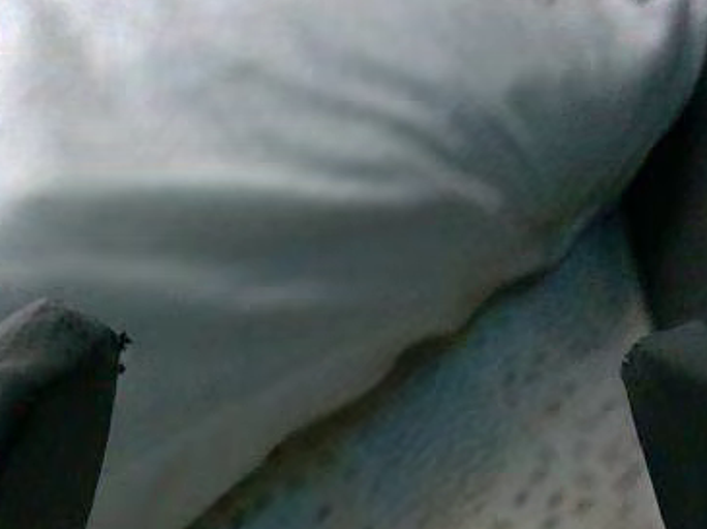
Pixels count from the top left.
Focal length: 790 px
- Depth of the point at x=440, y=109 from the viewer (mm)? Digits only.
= 310
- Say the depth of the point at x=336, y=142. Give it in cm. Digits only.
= 26.6
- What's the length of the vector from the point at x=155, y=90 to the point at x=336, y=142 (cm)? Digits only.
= 6.2
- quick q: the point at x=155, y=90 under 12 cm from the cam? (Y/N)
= N
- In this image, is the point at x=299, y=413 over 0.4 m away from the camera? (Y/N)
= N
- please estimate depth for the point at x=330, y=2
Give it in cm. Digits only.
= 30.9
